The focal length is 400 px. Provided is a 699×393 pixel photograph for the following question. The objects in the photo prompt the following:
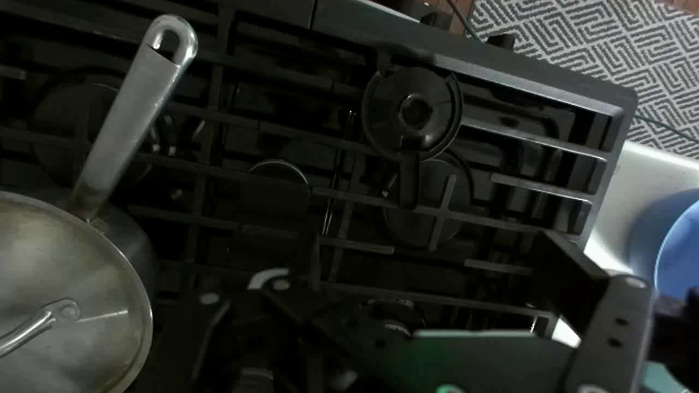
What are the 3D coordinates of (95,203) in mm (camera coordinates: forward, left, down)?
(287, 183, 4)

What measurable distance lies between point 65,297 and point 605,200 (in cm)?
58.8

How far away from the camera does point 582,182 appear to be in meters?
0.49

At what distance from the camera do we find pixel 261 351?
115mm

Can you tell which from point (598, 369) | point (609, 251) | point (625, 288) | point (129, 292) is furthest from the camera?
point (609, 251)

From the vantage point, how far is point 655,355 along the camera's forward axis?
115 millimetres

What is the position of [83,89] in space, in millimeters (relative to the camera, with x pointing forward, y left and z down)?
(381, 255, -104)

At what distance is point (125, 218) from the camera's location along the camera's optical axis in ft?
1.18

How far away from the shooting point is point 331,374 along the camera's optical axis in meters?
0.10

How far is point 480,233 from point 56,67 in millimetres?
495

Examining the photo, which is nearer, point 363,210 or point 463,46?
point 463,46

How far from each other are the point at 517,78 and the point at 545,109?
0.264 feet

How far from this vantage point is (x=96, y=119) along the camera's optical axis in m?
0.39

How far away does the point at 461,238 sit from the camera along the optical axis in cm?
51.2

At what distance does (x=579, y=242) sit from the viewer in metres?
0.49

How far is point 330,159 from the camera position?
452 mm

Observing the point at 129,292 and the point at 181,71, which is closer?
the point at 181,71

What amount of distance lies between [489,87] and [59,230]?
0.41 m

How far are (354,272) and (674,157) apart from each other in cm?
45.0

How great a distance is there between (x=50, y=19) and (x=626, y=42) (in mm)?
1928

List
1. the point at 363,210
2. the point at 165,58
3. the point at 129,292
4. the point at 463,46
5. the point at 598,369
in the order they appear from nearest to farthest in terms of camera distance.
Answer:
the point at 598,369 < the point at 165,58 < the point at 129,292 < the point at 463,46 < the point at 363,210

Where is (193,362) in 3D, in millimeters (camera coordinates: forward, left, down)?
(84, 33, 34)
